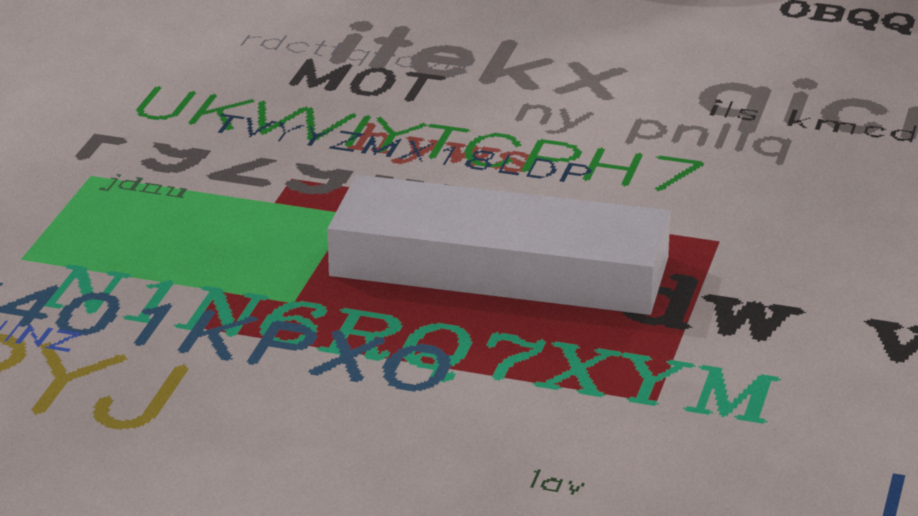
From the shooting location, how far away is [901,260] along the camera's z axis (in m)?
0.68

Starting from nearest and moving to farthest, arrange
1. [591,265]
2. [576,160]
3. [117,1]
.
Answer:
1. [591,265]
2. [576,160]
3. [117,1]

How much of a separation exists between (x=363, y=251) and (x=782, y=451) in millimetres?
130

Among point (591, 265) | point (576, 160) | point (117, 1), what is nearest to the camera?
point (591, 265)

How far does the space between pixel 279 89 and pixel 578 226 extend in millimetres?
137

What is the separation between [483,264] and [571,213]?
0.098ft

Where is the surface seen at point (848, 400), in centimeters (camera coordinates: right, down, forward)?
(9.7, 3.5, 62.2)

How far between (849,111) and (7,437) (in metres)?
0.28

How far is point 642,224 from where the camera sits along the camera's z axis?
66.5 cm

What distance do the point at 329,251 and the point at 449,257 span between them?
0.03 m

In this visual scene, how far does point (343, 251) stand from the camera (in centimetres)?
66.6

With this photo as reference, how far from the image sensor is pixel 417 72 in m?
0.77

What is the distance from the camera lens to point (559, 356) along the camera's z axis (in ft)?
2.10

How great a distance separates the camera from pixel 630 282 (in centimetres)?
65.1

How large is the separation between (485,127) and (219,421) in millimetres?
163

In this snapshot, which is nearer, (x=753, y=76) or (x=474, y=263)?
(x=474, y=263)

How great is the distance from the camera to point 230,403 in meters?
0.62

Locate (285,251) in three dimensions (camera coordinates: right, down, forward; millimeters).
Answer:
(-47, -2, 682)

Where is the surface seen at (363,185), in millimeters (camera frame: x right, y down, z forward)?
(-26, -20, 683)

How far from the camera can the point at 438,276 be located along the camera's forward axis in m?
0.66

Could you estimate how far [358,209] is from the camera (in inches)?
26.46

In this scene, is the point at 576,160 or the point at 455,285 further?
the point at 576,160

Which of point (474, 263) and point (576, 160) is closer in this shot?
point (474, 263)
